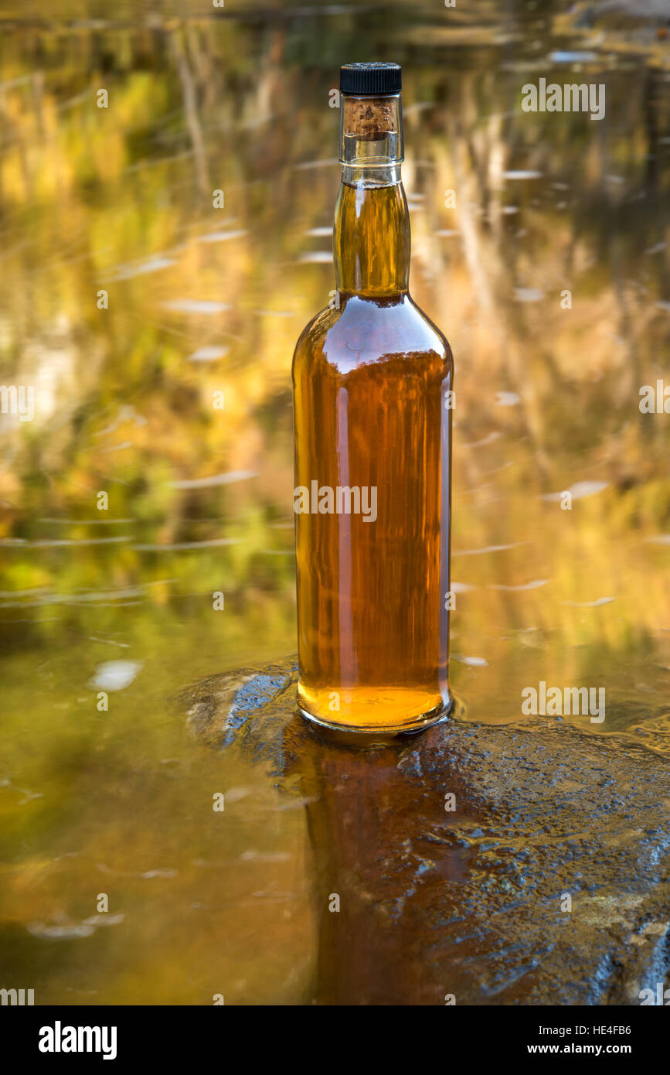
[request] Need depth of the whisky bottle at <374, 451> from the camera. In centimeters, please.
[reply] 83.2
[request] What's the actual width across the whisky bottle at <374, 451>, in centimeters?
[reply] 7.0
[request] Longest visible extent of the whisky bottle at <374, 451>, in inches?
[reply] 12.2
